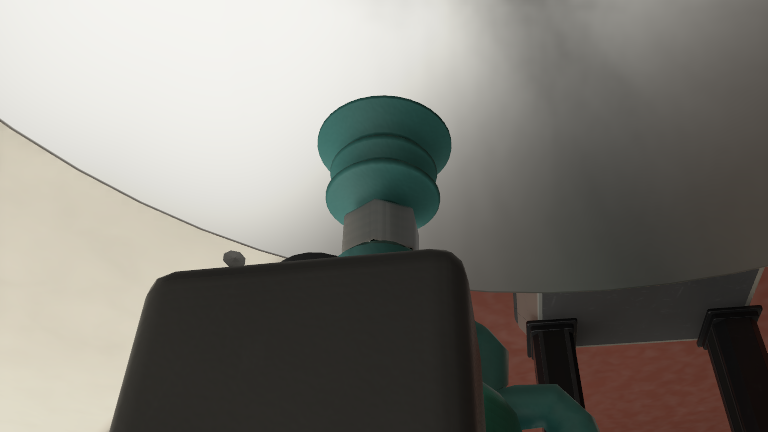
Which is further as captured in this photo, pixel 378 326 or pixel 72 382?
pixel 72 382

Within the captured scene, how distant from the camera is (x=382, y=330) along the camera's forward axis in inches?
2.45

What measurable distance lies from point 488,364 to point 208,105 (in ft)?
0.38

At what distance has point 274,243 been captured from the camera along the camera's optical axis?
9.18 inches

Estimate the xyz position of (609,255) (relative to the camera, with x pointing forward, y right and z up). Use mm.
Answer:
(234, 73, -13)

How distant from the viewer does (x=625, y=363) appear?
2112 mm

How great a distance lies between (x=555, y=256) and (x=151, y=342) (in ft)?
0.61

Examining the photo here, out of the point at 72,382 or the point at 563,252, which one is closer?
the point at 563,252

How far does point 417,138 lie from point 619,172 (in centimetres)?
9.5

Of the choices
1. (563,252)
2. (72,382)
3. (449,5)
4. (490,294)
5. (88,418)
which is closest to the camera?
(449,5)

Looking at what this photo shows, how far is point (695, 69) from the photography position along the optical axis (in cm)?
17.2

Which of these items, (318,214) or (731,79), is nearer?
(731,79)

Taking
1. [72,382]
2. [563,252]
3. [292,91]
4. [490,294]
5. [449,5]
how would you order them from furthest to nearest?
[490,294] > [72,382] > [563,252] > [292,91] > [449,5]

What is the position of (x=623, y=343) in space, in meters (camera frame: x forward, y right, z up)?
(1.526, 0.505, -0.269)

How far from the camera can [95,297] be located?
29.5 centimetres

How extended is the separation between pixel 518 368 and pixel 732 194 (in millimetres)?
2018

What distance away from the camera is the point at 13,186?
0.794ft

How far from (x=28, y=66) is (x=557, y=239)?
157 millimetres

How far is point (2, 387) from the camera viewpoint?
0.36 meters

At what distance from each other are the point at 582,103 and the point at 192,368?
142mm

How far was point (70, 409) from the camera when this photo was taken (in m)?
0.38

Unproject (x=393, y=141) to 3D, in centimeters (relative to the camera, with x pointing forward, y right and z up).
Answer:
(12.3, 0.2, 1.3)

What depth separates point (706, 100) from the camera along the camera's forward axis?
7.08 inches
